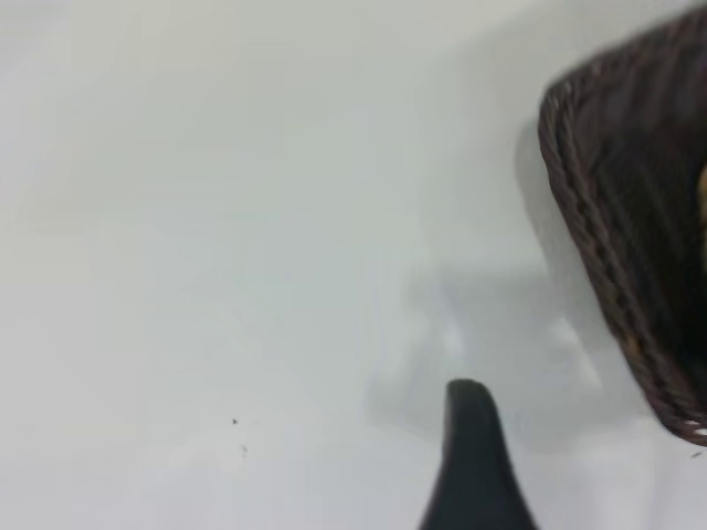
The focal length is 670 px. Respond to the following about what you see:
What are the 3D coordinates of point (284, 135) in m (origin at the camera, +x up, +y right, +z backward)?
(0.098, -0.054, -0.480)

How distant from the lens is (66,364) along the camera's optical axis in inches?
20.01

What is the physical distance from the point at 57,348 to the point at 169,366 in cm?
9.1

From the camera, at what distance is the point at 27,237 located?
52.0 cm

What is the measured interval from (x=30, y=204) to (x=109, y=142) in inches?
3.13

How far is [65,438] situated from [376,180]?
11.73 inches

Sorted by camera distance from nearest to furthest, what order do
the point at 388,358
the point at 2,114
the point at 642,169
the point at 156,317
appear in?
the point at 642,169 → the point at 388,358 → the point at 156,317 → the point at 2,114

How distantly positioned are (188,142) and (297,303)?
143mm

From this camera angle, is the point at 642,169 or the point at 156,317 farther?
the point at 156,317

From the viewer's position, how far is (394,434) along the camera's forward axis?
0.455 m

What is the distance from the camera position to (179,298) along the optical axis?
1.614 feet

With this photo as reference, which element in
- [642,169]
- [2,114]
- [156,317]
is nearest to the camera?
[642,169]

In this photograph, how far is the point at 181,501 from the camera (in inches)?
19.03

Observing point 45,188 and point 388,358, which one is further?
point 45,188

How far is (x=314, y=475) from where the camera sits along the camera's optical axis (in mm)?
465

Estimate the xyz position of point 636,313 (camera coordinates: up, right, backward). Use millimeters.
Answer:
(-20, 136, -336)

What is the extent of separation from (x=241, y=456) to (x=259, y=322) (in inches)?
3.71

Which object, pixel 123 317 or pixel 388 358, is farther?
pixel 123 317

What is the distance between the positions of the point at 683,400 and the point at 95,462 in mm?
396

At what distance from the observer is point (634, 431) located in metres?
0.424

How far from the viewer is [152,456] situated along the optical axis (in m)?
0.490

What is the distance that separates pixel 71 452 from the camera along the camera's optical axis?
0.504 metres

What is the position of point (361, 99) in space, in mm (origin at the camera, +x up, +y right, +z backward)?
(120, 1, -469)
